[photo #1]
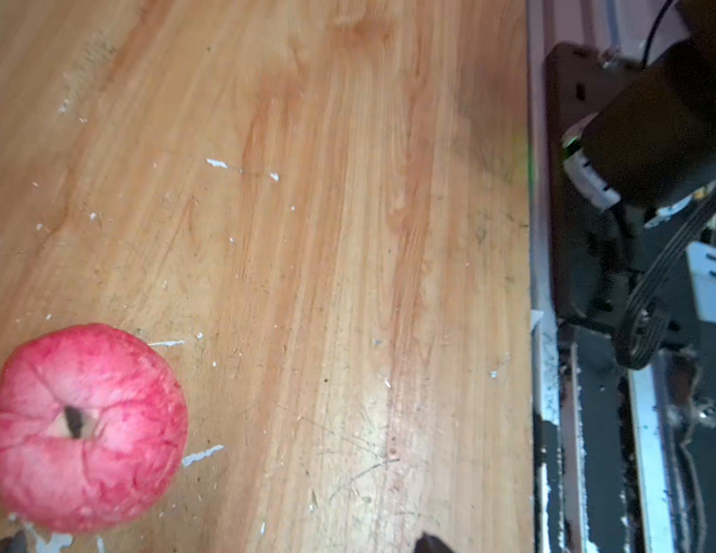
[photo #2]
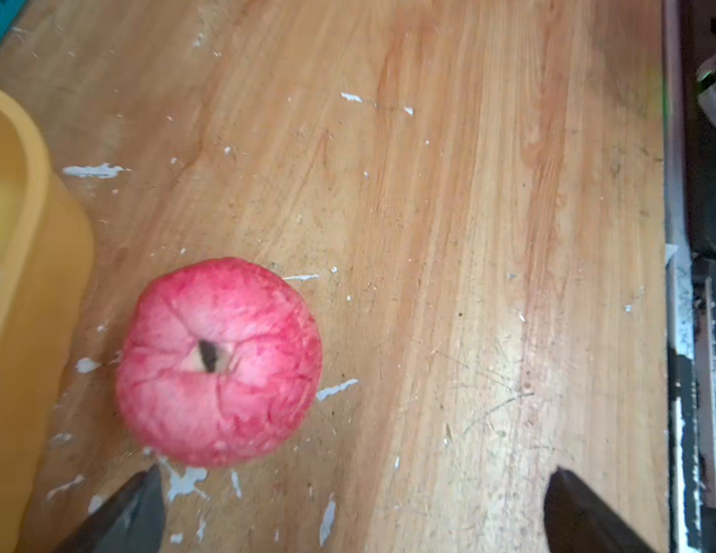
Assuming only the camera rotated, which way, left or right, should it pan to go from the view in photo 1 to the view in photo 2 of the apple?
Left
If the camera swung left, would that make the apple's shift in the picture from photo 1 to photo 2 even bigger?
Yes
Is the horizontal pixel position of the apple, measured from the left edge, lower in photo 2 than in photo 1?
No
